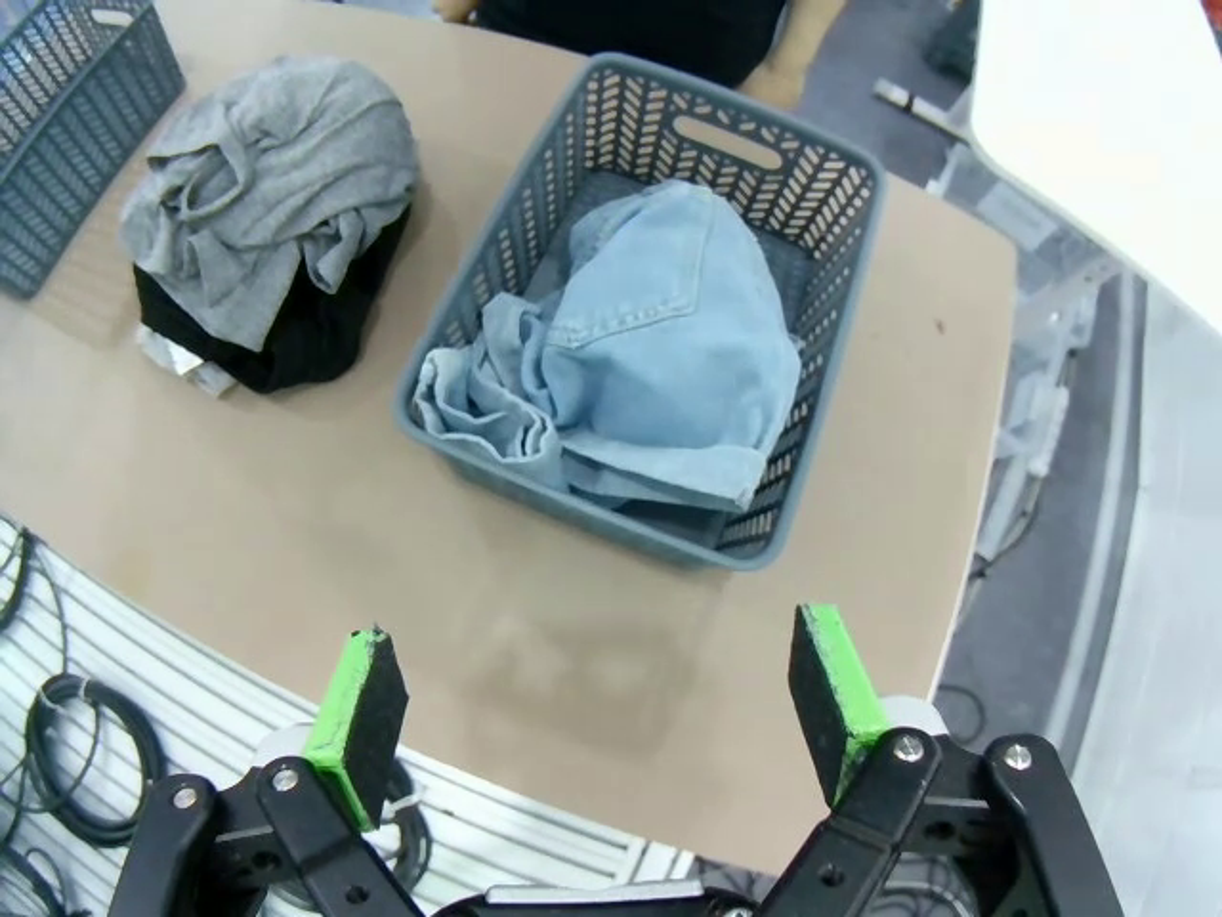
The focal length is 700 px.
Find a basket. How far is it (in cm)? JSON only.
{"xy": [634, 125], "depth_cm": 47.6}
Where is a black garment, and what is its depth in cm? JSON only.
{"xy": [312, 344], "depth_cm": 45.1}
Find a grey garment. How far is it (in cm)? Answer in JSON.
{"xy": [287, 167], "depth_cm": 39.7}
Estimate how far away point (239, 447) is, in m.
0.468
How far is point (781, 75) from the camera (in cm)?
72.1
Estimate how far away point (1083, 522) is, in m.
1.452
